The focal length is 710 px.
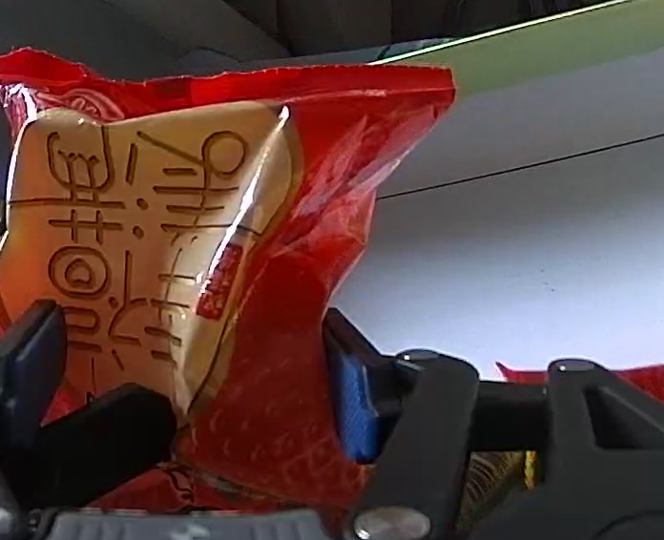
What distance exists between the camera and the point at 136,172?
123mm

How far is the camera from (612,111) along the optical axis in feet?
0.793

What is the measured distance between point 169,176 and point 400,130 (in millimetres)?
44

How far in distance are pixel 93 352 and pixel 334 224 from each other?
1.98 inches

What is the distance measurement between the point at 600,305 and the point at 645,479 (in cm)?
16.8

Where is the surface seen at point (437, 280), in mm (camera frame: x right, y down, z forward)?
(38, 5, 256)

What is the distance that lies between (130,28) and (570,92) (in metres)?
0.322

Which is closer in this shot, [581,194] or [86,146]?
[86,146]

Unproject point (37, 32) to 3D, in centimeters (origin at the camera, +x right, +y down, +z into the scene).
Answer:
(-19.2, -15.5, 41.9)

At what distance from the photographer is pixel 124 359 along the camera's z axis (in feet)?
0.404

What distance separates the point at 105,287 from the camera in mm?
124

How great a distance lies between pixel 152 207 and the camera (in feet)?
0.405

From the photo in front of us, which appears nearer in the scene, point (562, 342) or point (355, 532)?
point (355, 532)

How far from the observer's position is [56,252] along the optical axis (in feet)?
0.414

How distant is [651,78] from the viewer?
0.750 ft

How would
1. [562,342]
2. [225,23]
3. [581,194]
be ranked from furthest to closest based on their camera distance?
[225,23] > [581,194] > [562,342]

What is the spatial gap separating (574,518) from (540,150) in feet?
0.704

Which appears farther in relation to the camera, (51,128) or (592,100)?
(592,100)

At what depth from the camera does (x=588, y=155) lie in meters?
0.259

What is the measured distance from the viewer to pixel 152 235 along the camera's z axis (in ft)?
0.406

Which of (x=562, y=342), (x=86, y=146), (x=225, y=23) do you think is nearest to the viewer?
(x=86, y=146)

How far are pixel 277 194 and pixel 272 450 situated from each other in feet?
0.151

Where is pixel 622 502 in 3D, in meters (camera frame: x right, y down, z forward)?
(0.030, 0.024, 0.065)
